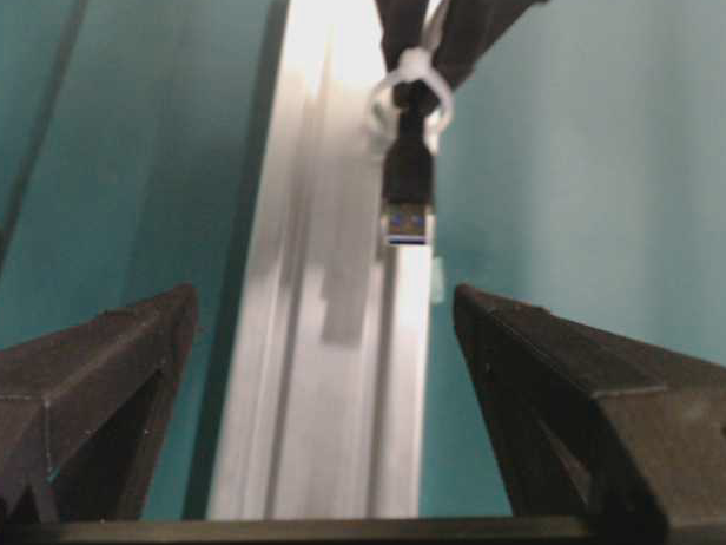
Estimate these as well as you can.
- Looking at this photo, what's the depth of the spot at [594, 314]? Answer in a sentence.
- The camera sees the spot at [594, 314] at a depth of 267 millimeters.
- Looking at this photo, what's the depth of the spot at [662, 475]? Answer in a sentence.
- The camera sees the spot at [662, 475] at a depth of 74 millimeters.
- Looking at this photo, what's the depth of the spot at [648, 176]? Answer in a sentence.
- The camera sees the spot at [648, 176] at a depth of 290 millimeters.
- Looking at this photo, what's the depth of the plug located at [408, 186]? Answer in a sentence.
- The camera sees the plug located at [408, 186] at a depth of 204 millimeters.
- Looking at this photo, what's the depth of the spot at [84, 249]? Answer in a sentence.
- The camera sees the spot at [84, 249] at a depth of 254 millimeters.
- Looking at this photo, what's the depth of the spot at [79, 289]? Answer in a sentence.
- The camera sees the spot at [79, 289] at a depth of 249 millimeters.
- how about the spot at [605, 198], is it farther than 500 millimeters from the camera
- no
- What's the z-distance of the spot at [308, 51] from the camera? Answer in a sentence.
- The estimated depth of the spot at [308, 51] from the camera is 277 millimeters.
